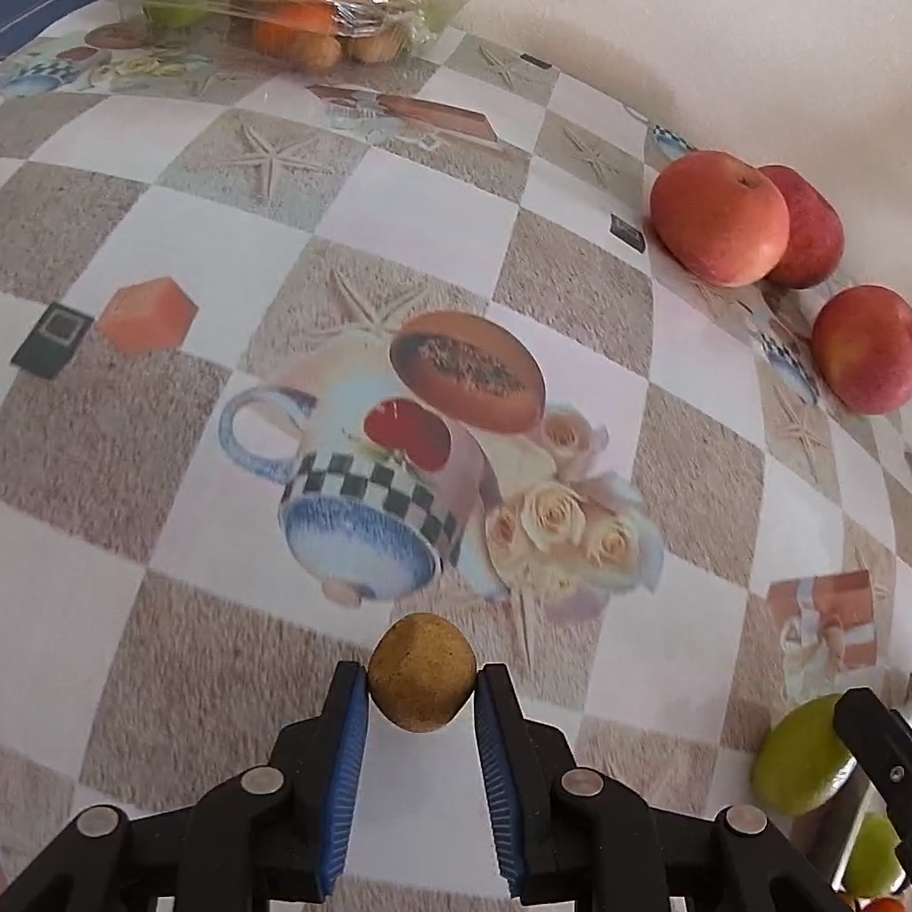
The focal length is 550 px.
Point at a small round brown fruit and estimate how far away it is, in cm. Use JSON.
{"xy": [422, 668], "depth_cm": 11.3}
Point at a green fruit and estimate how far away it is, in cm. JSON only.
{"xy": [803, 764], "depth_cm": 14.9}
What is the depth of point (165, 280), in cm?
14.7
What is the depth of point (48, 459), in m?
0.128
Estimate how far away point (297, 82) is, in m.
0.189
